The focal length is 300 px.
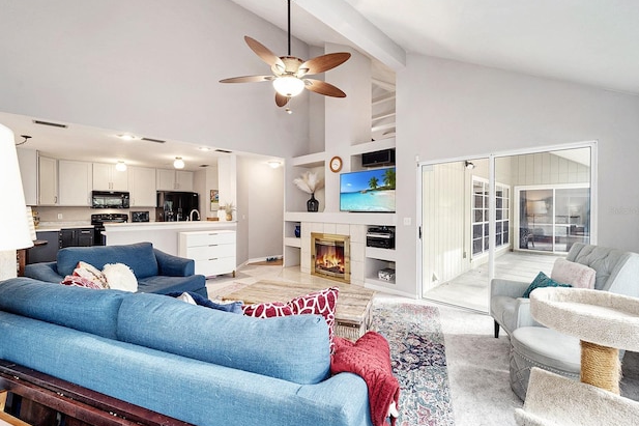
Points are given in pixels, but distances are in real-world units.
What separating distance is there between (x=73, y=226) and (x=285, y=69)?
533 cm

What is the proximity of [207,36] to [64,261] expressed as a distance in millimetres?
3841

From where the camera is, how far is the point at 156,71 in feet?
13.7

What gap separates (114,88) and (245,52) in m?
2.39

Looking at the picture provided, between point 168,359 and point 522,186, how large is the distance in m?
3.84

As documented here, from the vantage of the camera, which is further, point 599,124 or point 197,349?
point 599,124

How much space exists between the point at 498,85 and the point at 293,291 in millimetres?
3263

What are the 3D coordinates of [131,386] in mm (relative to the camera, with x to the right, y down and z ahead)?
(-628, 575, 1000)

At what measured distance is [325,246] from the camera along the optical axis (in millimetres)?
5567

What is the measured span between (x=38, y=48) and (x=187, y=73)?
5.62ft

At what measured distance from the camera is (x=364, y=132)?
5517mm

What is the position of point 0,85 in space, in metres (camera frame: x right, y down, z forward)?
(-3.24, -1.29, 3.00)

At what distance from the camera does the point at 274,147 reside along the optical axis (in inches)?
234

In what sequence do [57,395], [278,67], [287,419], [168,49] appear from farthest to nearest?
[168,49], [278,67], [57,395], [287,419]

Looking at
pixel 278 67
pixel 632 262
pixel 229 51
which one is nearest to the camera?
pixel 632 262

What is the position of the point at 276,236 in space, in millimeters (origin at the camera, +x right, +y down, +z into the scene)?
(-1099, 595, 7575)

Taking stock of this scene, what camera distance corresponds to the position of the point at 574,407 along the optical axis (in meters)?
1.10

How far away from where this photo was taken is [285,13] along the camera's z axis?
16.9ft

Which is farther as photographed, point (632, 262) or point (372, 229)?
point (372, 229)

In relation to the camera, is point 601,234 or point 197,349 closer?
point 197,349

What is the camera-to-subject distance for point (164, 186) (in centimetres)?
721

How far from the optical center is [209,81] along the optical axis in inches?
190

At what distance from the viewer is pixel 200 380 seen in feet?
3.00
